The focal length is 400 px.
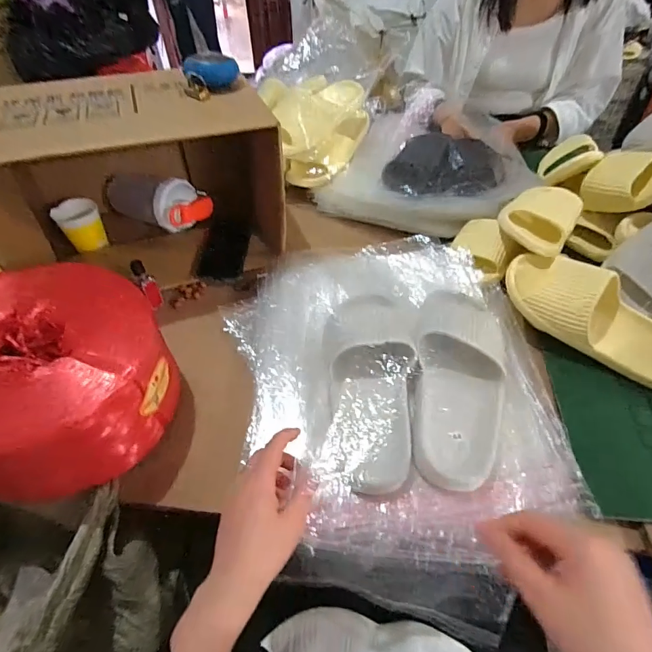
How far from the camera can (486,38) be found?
958 mm

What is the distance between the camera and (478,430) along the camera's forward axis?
462 mm

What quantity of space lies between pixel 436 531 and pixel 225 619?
222 millimetres

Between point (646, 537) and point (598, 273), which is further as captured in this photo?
point (598, 273)

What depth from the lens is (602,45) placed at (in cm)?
92.7

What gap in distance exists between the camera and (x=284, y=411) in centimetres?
49.1

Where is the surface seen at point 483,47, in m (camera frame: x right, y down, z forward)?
(0.382, -0.675, 0.970)

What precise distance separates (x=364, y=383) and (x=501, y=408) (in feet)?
0.563

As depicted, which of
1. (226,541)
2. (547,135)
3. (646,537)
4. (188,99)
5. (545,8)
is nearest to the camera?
(226,541)

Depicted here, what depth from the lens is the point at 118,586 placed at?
0.405m

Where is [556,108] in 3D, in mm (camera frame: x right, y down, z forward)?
(593, -562, 1031)

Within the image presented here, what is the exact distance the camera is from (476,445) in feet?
1.487

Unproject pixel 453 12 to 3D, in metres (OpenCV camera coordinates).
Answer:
(0.304, -0.746, 0.952)

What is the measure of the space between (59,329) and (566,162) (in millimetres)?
819

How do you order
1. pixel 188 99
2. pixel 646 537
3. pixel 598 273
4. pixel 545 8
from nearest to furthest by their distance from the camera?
1. pixel 646 537
2. pixel 598 273
3. pixel 188 99
4. pixel 545 8

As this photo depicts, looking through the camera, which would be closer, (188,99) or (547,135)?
(188,99)

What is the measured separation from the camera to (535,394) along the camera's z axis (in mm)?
508

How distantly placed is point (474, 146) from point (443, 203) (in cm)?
15.9

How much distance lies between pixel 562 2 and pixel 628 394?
906 mm

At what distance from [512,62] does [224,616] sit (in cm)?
122.1

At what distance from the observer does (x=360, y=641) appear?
467 mm

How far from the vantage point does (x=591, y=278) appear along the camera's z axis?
536 millimetres

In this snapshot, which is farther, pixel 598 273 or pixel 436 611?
pixel 598 273
